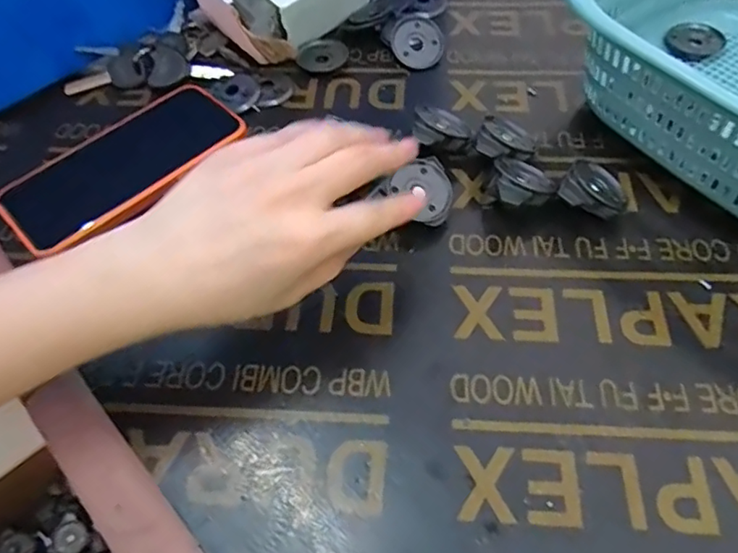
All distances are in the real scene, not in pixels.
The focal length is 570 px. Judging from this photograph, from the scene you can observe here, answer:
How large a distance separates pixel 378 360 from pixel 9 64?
40.3 cm

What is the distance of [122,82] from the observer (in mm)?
466

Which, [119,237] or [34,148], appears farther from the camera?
[34,148]

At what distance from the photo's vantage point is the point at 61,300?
0.243 m

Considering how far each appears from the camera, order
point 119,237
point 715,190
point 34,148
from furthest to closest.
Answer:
point 34,148 → point 715,190 → point 119,237

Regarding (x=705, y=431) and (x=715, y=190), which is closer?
(x=705, y=431)

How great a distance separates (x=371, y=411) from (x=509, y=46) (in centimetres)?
34.0

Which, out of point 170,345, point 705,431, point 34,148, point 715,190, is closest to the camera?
point 705,431

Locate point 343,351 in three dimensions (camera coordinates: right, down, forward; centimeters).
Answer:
(-1.4, 4.3, 32.6)

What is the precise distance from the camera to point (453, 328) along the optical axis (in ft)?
1.087

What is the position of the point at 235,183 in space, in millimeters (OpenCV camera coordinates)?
(-60, -42, 257)

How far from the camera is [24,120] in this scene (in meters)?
0.451

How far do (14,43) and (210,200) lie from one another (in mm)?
328

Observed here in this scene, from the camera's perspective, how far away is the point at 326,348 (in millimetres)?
327

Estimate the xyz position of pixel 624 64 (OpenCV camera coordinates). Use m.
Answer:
(0.177, -0.146, 0.393)

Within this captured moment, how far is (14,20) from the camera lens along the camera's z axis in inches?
17.14

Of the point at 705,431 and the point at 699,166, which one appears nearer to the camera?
the point at 705,431

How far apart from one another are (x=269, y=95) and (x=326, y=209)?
8.76 inches

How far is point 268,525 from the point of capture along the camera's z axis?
0.896ft

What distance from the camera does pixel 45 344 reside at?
252 mm

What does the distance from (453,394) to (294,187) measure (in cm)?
14.0

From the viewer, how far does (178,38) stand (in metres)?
0.476

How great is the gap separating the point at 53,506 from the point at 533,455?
0.751 metres
